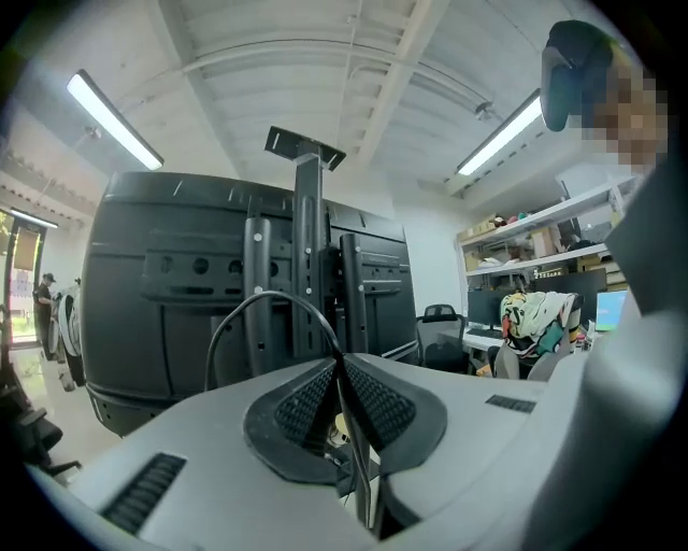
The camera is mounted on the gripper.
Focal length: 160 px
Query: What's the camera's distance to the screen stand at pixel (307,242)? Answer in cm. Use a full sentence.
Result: The camera is separated from the screen stand at pixel (307,242) by 37 cm.
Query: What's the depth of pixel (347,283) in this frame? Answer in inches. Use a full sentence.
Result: The depth of pixel (347,283) is 15 in.
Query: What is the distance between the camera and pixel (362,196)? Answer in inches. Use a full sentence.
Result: Seen from the camera, pixel (362,196) lies at a depth of 69 in.
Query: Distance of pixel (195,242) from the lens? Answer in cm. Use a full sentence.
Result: Pixel (195,242) has a depth from the camera of 25 cm.
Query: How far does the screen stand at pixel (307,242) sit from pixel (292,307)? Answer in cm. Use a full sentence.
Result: distance from pixel (292,307) to the screen stand at pixel (307,242) is roughly 15 cm
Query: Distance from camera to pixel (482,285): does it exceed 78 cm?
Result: yes
